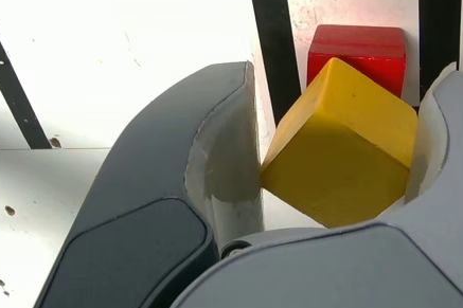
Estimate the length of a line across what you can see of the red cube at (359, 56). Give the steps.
Actual size ~ 3.9 cm
Endpoints: (310, 50), (405, 63)
Apparent size = sqrt((405 - 310)**2 + (63 - 50)**2) = 96 px
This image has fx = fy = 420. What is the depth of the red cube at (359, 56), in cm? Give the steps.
Depth = focal length * actual size / apparent size = 420 * 3.9 / 96 = 17.1 cm
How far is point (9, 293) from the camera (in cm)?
41.7
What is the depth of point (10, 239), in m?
0.370
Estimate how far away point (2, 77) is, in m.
0.278
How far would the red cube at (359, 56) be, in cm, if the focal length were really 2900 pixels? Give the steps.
Depth = focal length * actual size / apparent size = 2900 * 3.9 / 96 = 117.8 cm
